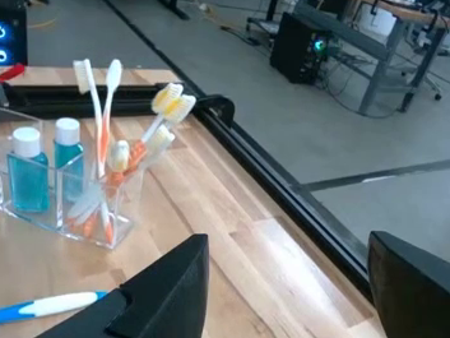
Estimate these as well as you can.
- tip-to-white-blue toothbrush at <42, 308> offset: left: 18.7 cm, down: 16.0 cm, forward: 18.6 cm
